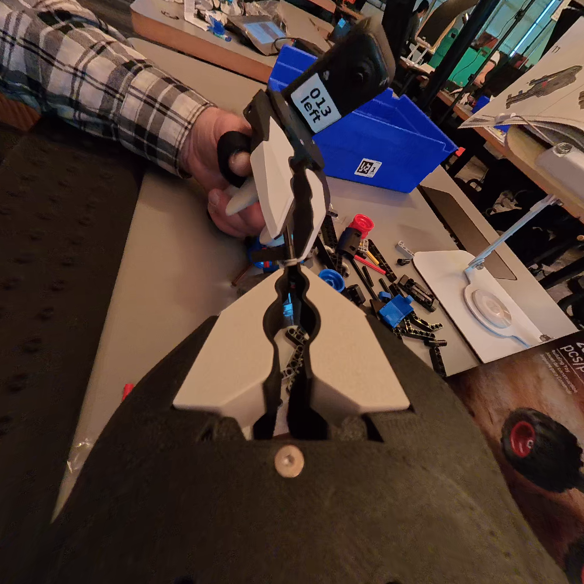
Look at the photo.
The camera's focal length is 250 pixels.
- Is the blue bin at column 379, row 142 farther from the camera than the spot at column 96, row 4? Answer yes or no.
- no
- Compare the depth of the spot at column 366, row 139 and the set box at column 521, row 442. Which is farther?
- the spot at column 366, row 139
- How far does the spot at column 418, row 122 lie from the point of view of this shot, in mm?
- roughly 492 mm
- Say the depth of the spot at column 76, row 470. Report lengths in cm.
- roughly 13.8 cm
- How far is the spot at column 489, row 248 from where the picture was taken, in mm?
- roughly 349 mm
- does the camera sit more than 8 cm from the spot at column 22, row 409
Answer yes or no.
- yes
